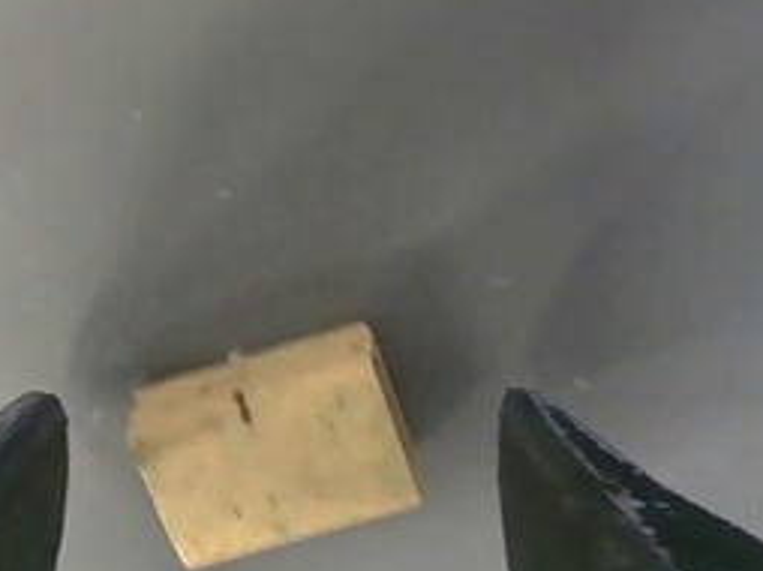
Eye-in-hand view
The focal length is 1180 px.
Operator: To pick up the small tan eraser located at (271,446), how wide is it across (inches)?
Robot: About 1.3in.
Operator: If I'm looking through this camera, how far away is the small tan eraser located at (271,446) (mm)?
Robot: The depth is 144mm.
